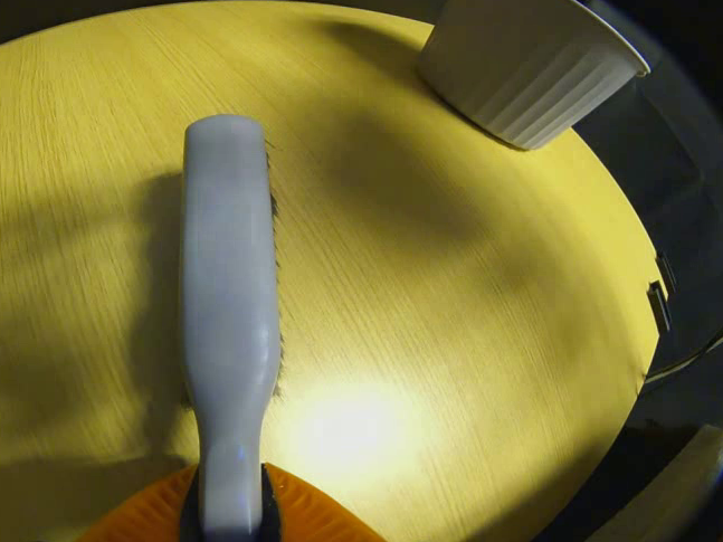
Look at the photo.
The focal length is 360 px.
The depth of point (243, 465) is 0.086 meters.
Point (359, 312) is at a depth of 0.177 meters.
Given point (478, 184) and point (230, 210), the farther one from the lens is point (478, 184).
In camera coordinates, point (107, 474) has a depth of 0.094 meters.
